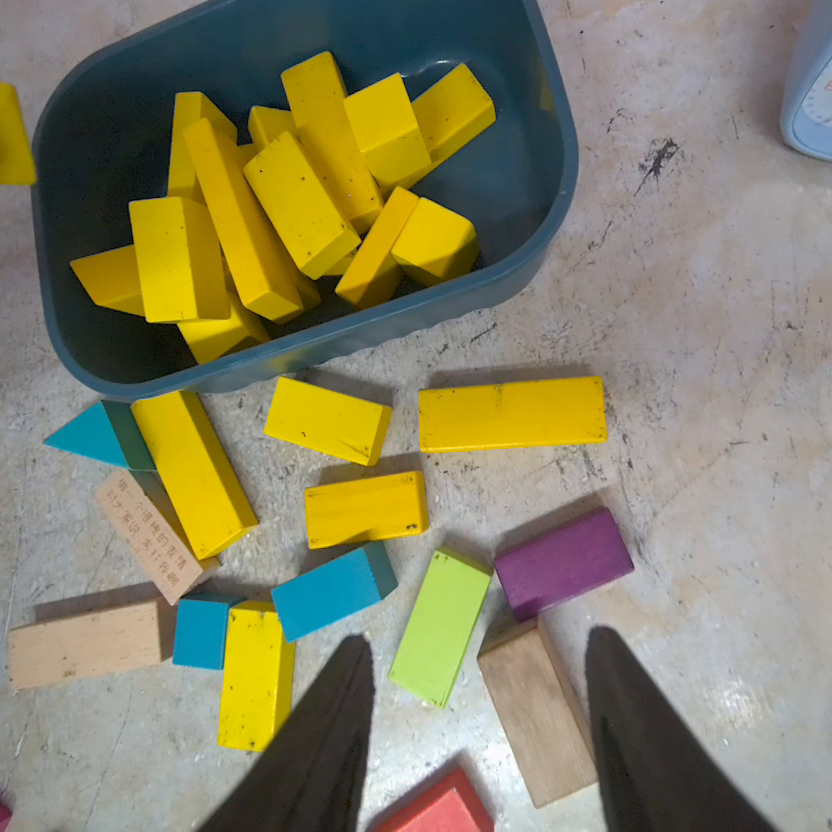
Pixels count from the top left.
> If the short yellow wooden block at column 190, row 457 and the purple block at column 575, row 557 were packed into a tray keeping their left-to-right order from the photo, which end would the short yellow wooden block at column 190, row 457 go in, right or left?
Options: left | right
left
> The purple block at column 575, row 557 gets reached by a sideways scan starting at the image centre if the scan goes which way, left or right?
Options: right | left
right
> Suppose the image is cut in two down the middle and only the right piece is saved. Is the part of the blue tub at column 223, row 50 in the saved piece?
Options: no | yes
no
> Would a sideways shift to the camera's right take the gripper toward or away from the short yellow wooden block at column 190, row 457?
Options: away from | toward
away from
